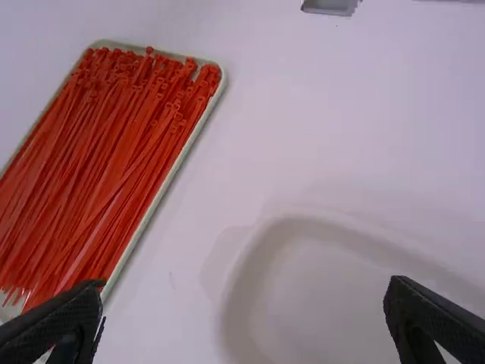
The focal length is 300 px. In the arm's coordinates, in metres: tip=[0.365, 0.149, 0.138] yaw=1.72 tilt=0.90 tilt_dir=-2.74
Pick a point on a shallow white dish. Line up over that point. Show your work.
Shallow white dish: at (326, 288)
Going straight down, the gripper lands at: (309, 305)
Gap right in the image ≈ 0.015 m
Gap up in the image ≈ 0.013 m
Image right, in the arm's axes = (cos(yaw), sin(yaw)) = (cos(1.72), sin(1.72)) = (-0.149, 0.989)
Image up, in the arm's axes = (-sin(yaw), cos(yaw)) = (-0.989, -0.149)
Move = gap right · image right + gap up · image up = 0.015 · (-0.149, 0.989) + 0.013 · (-0.989, -0.149) = (-0.015, 0.013) m
Goal = tip + move = (0.365, 0.149) + (-0.015, 0.013) = (0.350, 0.162) m
Distance to move = √((-0.015)² + 0.013²) = 0.01985 m
Lined up before the move (within 0.02 m)? 0.01985 < 0.02, so yes
